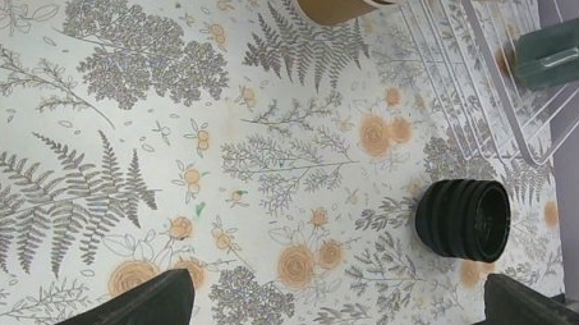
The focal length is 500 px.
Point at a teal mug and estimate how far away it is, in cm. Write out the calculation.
Pixel: (565, 53)
Endpoints: (558, 25), (575, 80)
Size in the image = sqrt((575 - 558)^2 + (80 - 25)^2) = 58 px
Real size ≈ 7.5 cm
Distance from the camera = focal length * real size / size in the image = 500 * 7.5 / 58 = 64.7 cm
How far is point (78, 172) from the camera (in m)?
0.364
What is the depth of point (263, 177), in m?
0.458
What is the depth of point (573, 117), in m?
0.786
